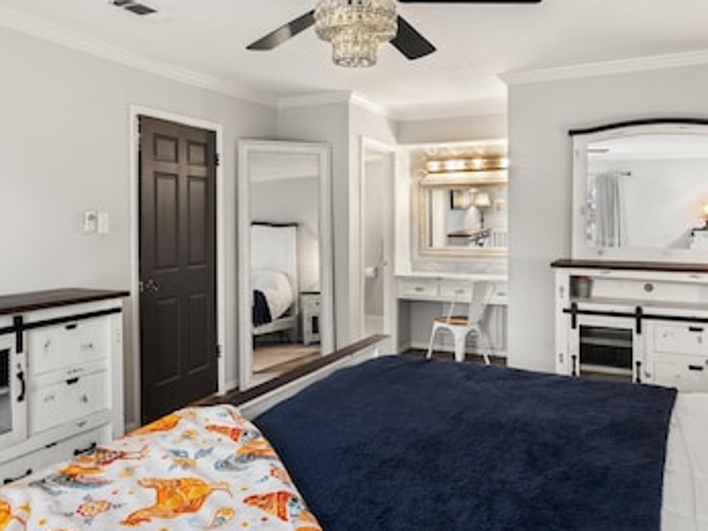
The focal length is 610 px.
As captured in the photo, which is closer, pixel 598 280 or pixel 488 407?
pixel 488 407

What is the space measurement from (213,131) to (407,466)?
3571 millimetres

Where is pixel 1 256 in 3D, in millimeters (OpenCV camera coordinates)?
(-1797, -53, 3069)

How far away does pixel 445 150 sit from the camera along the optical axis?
5847 mm

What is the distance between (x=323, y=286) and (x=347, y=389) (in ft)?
9.69

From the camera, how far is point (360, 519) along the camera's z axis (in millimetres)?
1321

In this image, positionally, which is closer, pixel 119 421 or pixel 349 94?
pixel 119 421

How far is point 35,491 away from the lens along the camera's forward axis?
3.72ft

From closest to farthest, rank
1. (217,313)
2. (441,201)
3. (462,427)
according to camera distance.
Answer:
1. (462,427)
2. (217,313)
3. (441,201)

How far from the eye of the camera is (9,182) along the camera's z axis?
3.09 m

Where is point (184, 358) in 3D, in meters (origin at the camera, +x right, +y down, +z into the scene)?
(-1.21, 0.65, 4.38)

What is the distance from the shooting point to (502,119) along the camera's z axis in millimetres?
5600

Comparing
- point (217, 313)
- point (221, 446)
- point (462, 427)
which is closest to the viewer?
point (221, 446)

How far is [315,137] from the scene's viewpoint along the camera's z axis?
17.0 ft

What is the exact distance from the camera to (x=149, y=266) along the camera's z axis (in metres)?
4.06

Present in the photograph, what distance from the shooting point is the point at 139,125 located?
12.8 feet

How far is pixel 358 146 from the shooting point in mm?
5229

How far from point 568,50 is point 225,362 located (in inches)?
130

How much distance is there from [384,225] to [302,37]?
109 inches

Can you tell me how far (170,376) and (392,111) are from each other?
3145mm

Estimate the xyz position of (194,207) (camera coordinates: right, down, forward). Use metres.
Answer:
(-1.17, -0.44, 4.45)

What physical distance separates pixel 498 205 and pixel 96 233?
3.62m

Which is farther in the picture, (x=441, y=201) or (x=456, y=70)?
(x=441, y=201)
